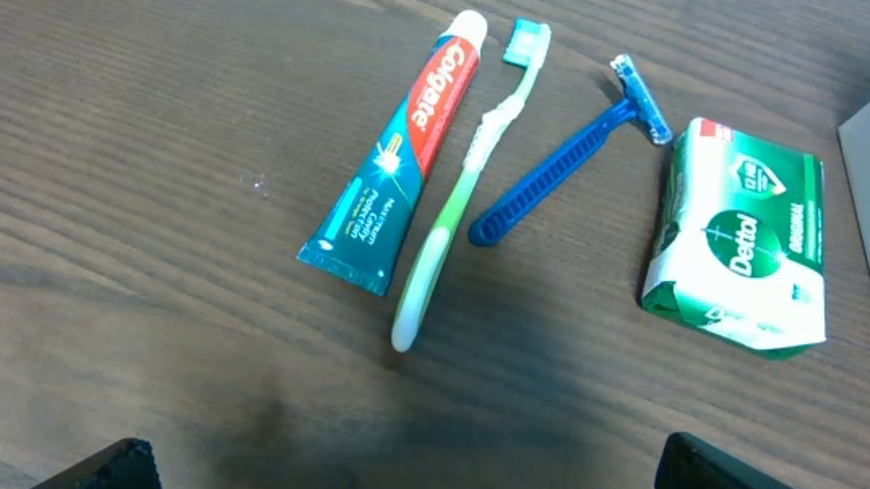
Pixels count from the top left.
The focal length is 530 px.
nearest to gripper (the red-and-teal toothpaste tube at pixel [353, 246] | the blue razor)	the red-and-teal toothpaste tube
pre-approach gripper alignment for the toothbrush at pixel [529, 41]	66 millimeters right, then 63 millimeters up
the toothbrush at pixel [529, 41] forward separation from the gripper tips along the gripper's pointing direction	211 millimeters
